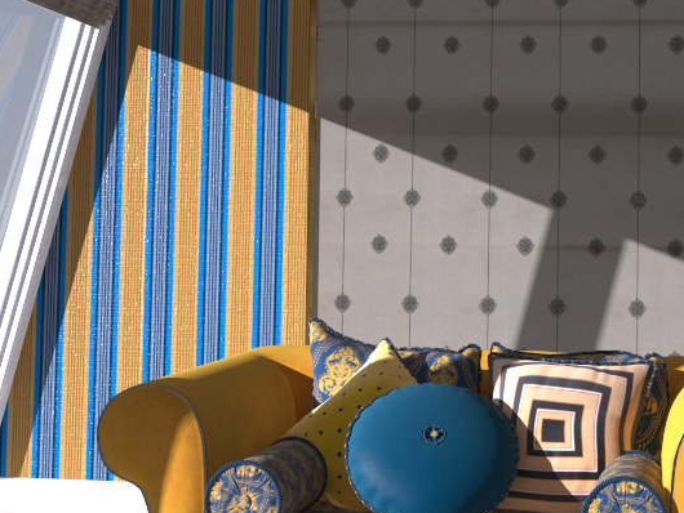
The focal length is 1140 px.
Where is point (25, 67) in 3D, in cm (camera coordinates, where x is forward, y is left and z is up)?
(2960, 784, 475)

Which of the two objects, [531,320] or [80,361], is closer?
[531,320]

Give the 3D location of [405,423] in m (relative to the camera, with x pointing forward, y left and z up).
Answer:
(3.14, -0.18, -0.45)

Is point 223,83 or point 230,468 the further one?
point 223,83

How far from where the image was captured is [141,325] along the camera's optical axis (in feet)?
17.8

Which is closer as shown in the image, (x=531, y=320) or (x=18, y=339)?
(x=531, y=320)

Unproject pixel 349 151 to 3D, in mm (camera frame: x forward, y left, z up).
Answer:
(5216, -33, 478)

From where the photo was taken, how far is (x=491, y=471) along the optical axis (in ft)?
10.1

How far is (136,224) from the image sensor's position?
213 inches

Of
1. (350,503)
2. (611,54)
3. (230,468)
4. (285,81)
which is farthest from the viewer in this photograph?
(285,81)

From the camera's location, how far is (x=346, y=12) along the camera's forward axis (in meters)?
5.21

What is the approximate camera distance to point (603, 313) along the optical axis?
4.97 m

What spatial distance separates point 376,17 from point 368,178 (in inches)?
28.9

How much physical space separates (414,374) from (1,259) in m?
11.2

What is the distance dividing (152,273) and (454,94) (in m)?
1.61

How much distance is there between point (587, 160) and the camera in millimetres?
4964

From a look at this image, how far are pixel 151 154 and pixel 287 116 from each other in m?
0.66

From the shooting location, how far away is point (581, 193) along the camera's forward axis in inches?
196

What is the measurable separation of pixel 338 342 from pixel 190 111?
203 cm

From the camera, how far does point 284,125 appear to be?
17.2ft

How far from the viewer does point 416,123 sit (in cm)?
514

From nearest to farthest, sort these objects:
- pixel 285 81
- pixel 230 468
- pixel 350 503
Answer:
pixel 230 468 < pixel 350 503 < pixel 285 81

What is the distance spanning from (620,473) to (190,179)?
2.96m
